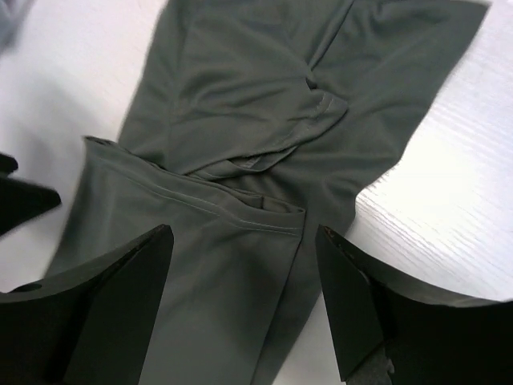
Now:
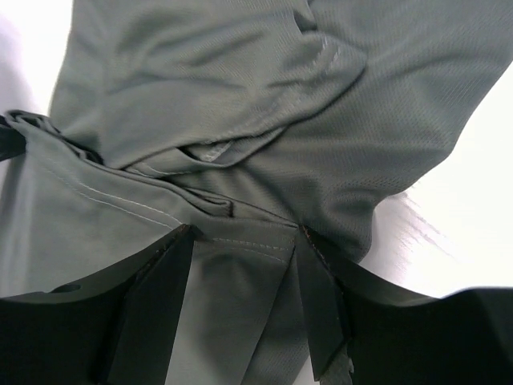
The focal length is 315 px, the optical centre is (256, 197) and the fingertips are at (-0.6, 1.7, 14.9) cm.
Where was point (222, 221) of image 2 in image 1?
[257, 210]
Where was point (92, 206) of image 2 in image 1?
[162, 201]
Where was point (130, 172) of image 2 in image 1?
[192, 177]
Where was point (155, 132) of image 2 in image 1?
[209, 150]
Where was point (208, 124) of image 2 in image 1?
[248, 144]
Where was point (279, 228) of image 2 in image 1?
[293, 212]
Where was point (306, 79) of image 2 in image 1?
[312, 116]
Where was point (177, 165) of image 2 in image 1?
[226, 171]
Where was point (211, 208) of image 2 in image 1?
[248, 200]
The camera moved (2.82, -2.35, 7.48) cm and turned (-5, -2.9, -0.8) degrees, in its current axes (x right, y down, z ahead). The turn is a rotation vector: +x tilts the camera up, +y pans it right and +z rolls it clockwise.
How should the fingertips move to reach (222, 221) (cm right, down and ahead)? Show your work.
Same point in image 1: (257, 210)
Lens distortion: small
With the camera's turn undone = (257, 210) rotated by (5, 2.9, 0.8) degrees = (273, 183)
Shift in x = 273 - 222 = 51 px
Pixels from centre = 273 - 256 = 17 px
Depth = (focal length * move right - pixels from centre * move ahead) / shift = (315 * 2.82 - 17 * 7.48) / 51 = (888.3 - 127.16) / 51 = 761.14 / 51 = 14.9 cm
Right of the camera = (x - centre x) * depth / focal length = (222 - 256) * 14.9 / 315 = -1.6 cm
Down from the camera = (y - centre y) * depth / focal length = (221 - 197) * 14.9 / 315 = 1.1 cm
Offset = (right, down, depth) - fingertips = (-1.6, 1.1, 14.9) - (-0.6, 1.7, 14.9) = (-1.0, -0.6, 0.0) cm
Would the fingertips close on that exact spot? yes
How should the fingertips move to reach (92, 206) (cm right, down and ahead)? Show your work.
Same point in image 1: (162, 201)
Lens distortion: small
With the camera's turn undone = (162, 201) rotated by (5, 2.9, 0.8) degrees = (179, 172)
Shift in x = 179 - 92 = 87 px
Pixels from centre = 179 - 256 = -77 px
Depth = (focal length * move right - pixels from centre * move ahead) / shift = (315 * 2.82 - (-77) * 7.48) / 87 = (888.3 - (-575.96)) / 87 = 1464.26 / 87 = 16.8 cm
Right of the camera = (x - centre x) * depth / focal length = (92 - 256) * 16.8 / 315 = -8.7 cm
Down from the camera = (y - centre y) * depth / focal length = (206 - 197) * 16.8 / 315 = 0.5 cm
Offset = (right, down, depth) - fingertips = (-8.7, 0.5, 16.8) - (-0.6, 1.7, 14.9) = (-8.1, -1.2, 1.9) cm
Would the fingertips close on that exact spot? no
